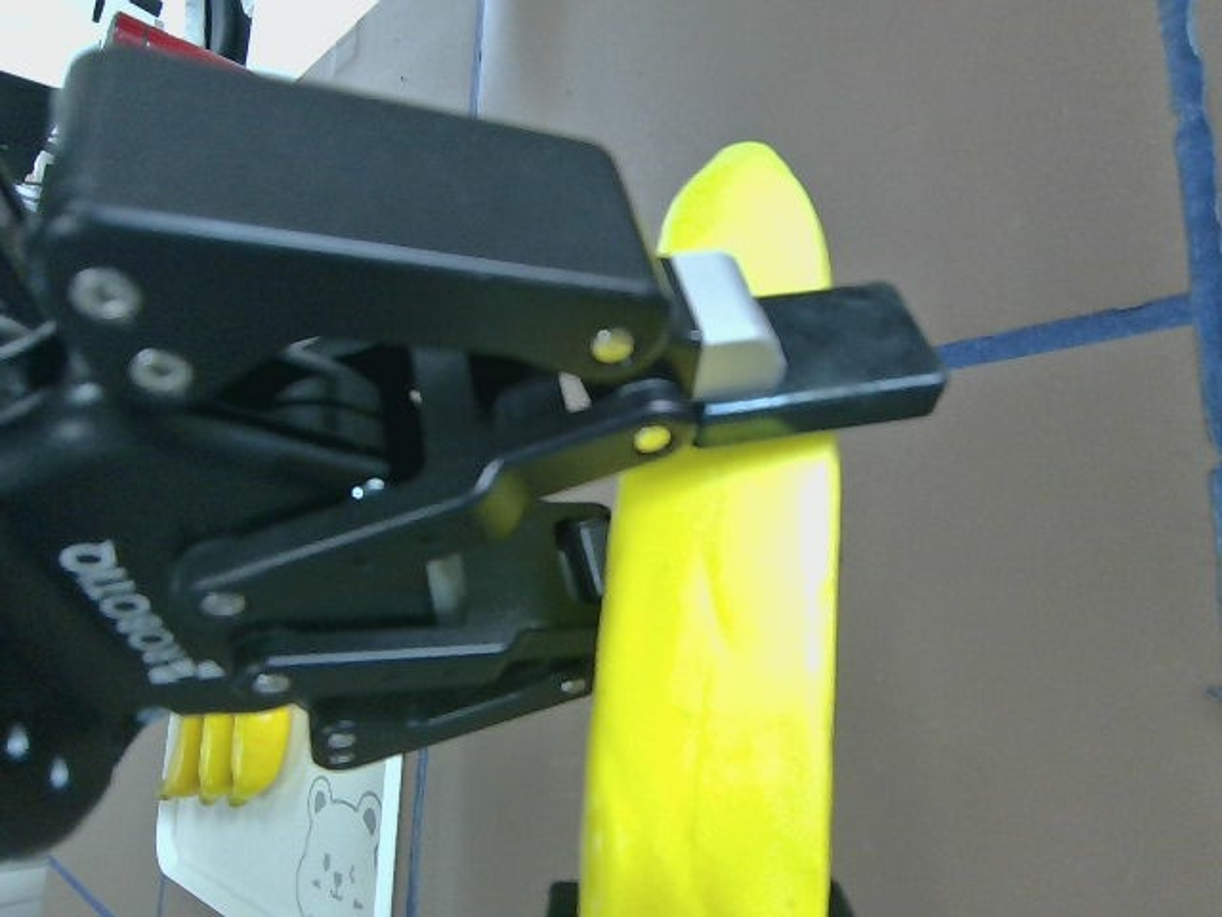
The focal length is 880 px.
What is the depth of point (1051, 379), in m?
0.283
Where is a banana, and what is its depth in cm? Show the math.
Position in the image: (260, 734)
Endpoints: (231, 755), (283, 757)
Span in the image = √((283 − 231)² + (757 − 755)²) = 52 px
Real span ≈ 3.8 cm
Distance from the camera = focal length × real span / span in the image = 880 × 3.8 / 52 = 64.3 cm
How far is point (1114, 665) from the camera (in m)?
0.257
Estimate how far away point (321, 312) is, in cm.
8.6
